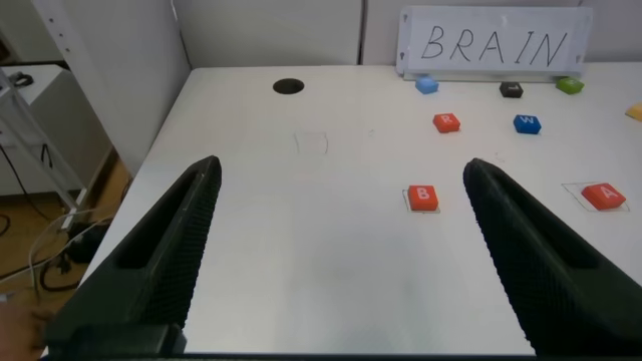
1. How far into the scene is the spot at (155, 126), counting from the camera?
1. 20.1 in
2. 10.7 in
1. 20.1 in
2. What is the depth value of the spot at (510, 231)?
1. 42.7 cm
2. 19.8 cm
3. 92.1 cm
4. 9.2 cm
4. 9.2 cm
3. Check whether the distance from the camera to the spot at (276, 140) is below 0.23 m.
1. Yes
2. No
2. No
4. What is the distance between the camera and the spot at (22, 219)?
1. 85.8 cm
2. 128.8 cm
2. 128.8 cm
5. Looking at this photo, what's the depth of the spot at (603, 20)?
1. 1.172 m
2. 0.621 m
2. 0.621 m
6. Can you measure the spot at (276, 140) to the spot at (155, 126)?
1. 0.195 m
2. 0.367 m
1. 0.195 m
